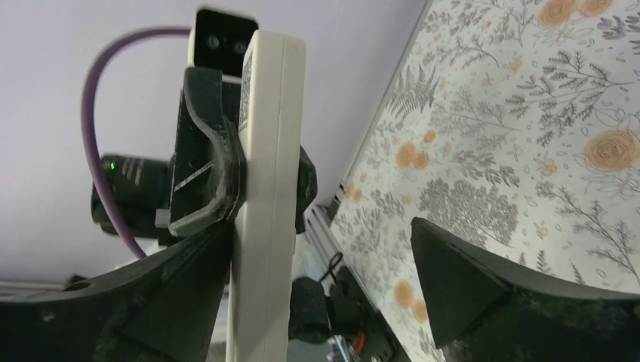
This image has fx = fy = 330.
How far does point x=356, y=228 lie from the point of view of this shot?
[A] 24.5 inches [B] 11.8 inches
A
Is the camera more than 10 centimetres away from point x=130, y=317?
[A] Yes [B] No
B
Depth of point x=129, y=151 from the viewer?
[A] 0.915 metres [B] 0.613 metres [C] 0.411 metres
B
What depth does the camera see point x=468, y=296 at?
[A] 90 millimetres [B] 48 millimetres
A
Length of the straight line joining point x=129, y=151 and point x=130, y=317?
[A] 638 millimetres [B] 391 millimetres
A
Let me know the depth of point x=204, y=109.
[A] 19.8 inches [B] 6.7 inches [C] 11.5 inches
B
